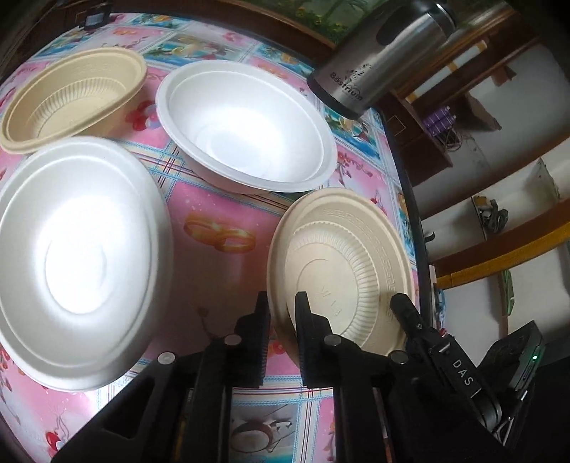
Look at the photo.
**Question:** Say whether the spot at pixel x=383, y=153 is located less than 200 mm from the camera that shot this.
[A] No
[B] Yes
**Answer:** A

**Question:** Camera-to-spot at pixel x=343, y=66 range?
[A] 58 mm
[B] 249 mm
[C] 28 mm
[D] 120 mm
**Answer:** B

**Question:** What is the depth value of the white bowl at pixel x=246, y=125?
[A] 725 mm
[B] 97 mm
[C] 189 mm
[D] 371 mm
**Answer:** C

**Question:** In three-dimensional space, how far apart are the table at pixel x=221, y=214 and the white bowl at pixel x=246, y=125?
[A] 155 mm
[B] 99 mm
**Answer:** B

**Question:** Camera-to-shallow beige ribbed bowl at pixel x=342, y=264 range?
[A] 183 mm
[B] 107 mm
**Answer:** A

